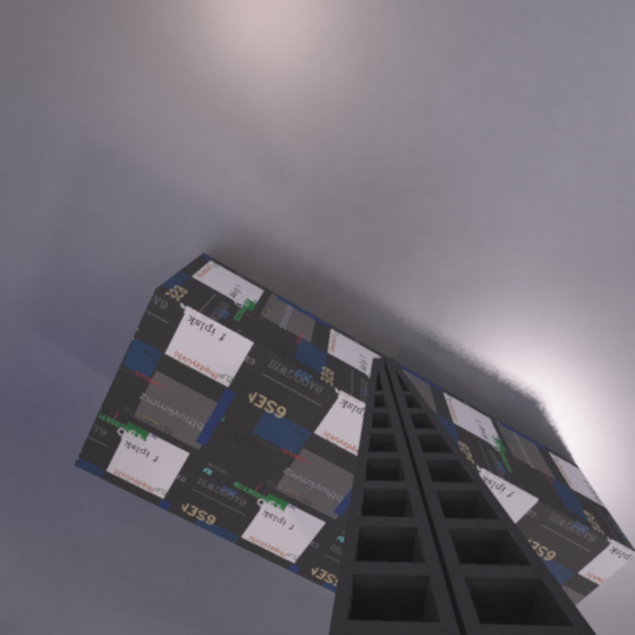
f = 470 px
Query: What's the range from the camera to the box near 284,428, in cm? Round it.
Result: 20 cm
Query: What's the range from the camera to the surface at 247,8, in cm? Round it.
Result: 20 cm
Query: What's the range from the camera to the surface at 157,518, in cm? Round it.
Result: 30 cm
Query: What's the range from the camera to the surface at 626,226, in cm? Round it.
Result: 22 cm
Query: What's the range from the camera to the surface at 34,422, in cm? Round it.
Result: 28 cm
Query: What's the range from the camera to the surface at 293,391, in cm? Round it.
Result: 19 cm
